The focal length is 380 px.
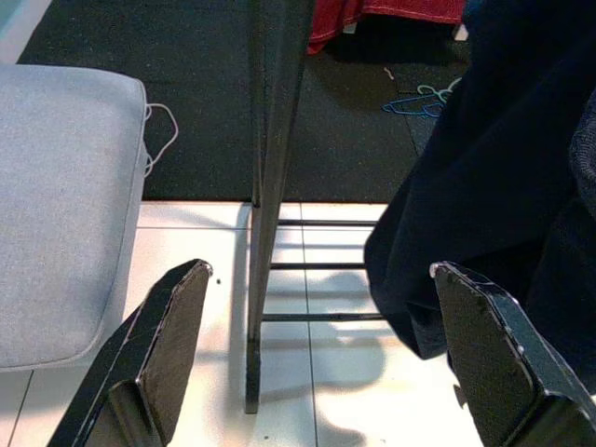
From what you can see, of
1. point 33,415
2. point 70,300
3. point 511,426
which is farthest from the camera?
point 33,415

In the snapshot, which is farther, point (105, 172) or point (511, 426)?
point (105, 172)

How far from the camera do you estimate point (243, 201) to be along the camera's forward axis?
3.425 feet

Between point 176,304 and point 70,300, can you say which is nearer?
point 176,304

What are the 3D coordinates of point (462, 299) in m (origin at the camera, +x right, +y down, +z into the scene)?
(0.040, 0.019, 0.095)

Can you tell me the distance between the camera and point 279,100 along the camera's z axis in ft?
0.774

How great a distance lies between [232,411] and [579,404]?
0.797 metres

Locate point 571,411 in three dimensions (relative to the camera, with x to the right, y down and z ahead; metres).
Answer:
(0.046, 0.032, 0.064)

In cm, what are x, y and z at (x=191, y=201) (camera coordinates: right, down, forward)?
(-29.4, -5.7, 101.7)

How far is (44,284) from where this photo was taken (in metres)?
0.496

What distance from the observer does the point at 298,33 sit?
196 mm

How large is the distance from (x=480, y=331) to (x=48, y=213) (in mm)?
613

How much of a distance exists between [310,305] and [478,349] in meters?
0.832

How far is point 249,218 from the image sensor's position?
1.018m

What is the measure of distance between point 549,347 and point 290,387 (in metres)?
0.789

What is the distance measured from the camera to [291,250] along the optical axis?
0.967 metres

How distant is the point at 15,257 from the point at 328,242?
0.669 metres

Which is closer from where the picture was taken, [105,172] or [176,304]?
[176,304]

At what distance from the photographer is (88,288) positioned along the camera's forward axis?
1.662ft

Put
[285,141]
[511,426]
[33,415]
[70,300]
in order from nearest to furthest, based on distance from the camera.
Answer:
[511,426]
[285,141]
[70,300]
[33,415]

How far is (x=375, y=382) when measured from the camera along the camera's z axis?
80.9 centimetres

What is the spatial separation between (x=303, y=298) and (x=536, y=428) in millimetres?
850

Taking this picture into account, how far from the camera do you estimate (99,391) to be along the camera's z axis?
6.5cm
